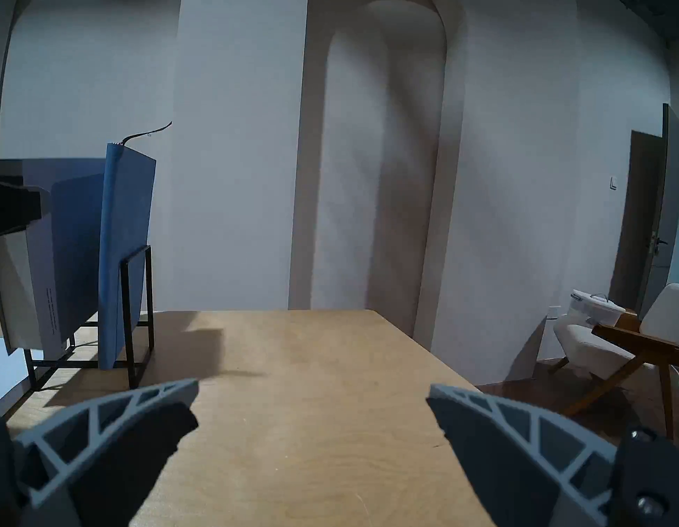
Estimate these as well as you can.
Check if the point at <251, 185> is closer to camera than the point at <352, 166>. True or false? true
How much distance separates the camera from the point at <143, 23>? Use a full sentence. The point at <143, 23> is at a depth of 4.1 ft.
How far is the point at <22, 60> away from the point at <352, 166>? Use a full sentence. The 3D distance between the point at <22, 60> and the point at <352, 166> comes to 5.1 ft.
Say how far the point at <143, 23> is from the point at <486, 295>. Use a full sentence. The distance separating the point at <143, 23> and the point at <486, 295> is roughly 6.9 ft.
